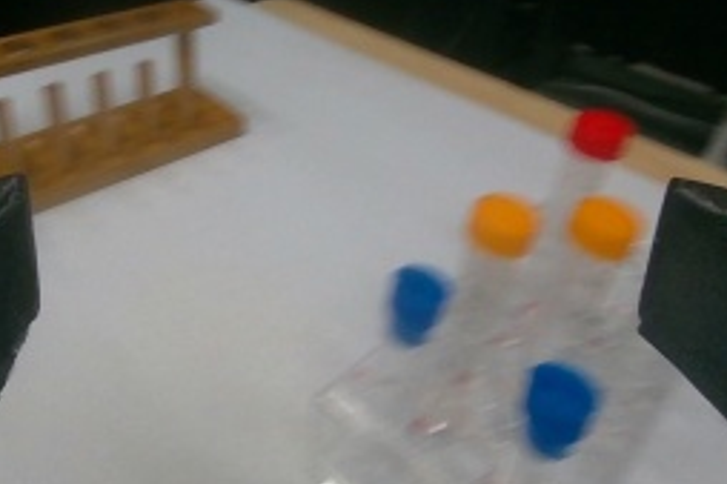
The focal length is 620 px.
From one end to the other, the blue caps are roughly 0.022 m.
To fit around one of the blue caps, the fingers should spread 0.014 m.
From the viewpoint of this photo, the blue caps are 0.169 m away.
